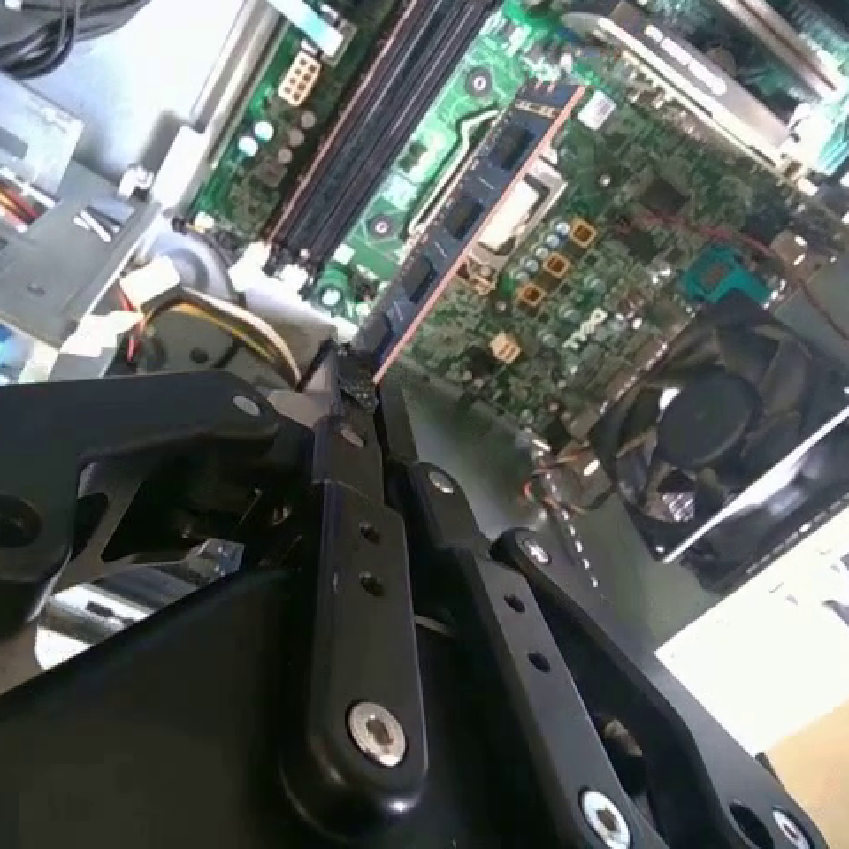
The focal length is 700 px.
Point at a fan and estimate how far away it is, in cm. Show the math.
Location: (733, 443)
Edge pixels: (643, 535), (823, 355)
Size in pixels = √((823 - 643)² + (535 - 355)²) = 255 px
Real size ≈ 9.2 cm
Distance = focal length · real size / size in pixels = 700 · 9.2 / 255 = 25.3 cm
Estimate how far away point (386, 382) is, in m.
0.154
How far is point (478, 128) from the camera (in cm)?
31.4
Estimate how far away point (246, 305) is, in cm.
36.9
